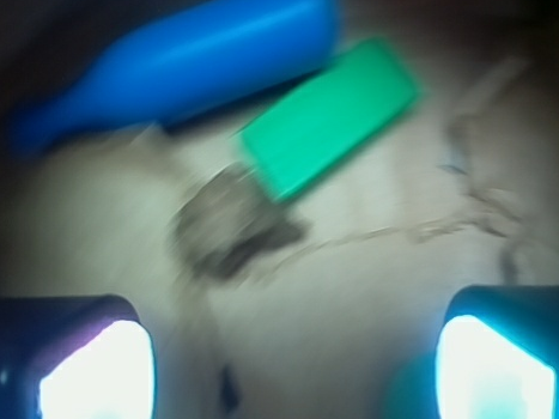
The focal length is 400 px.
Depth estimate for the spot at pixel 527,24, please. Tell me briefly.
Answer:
0.149 m or so.
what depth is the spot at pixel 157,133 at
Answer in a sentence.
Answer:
I'd estimate 0.148 m.
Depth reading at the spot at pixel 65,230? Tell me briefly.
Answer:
Around 0.143 m.
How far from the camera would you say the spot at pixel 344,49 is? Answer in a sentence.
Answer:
That's 0.145 m.
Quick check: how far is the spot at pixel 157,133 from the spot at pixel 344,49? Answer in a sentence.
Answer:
The distance is about 0.077 m.
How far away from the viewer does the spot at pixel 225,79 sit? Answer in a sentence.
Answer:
The spot at pixel 225,79 sits about 0.131 m away.
